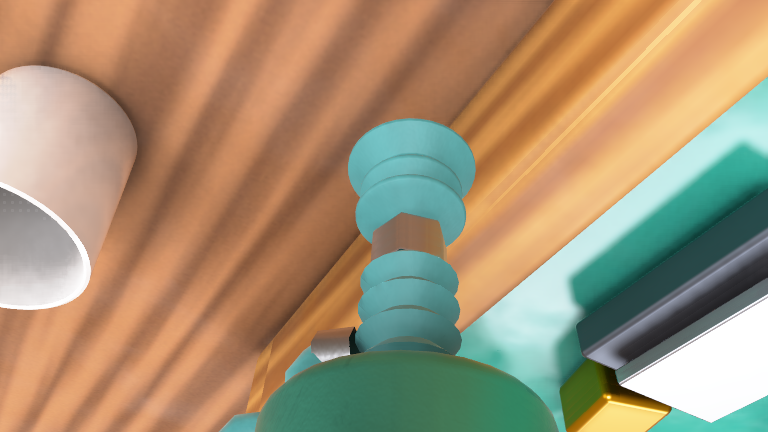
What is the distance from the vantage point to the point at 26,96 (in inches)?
7.09

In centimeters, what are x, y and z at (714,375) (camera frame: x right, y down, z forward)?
(10.4, 5.0, 20.0)

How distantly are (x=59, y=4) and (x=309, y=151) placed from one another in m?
0.085

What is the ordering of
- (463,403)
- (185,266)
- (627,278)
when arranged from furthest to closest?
(185,266)
(627,278)
(463,403)

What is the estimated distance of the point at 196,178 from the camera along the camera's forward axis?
0.740ft

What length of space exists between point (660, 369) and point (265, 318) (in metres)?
0.162

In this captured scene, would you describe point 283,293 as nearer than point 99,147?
No

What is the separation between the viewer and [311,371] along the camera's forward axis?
0.242 feet

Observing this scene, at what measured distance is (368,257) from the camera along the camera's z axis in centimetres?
21.6

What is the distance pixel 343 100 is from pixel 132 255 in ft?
0.386

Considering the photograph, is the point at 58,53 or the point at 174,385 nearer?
the point at 58,53

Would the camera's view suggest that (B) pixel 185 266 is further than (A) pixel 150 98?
Yes

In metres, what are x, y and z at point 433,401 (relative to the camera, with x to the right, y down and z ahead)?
(0.005, 0.020, 0.067)

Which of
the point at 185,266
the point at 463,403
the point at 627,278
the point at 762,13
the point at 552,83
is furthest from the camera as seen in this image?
the point at 185,266

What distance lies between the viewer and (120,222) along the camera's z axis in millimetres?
243

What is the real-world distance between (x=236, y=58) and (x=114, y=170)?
5.0 centimetres

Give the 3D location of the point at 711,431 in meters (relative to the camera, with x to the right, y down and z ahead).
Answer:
(0.144, 0.095, 0.278)

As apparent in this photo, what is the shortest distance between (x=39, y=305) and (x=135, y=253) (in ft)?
0.218

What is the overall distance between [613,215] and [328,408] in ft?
0.476

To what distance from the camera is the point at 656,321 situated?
7.74 inches

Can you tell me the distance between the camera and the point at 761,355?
19.1cm

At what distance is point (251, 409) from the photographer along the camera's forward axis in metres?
0.269

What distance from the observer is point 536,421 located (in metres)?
0.072
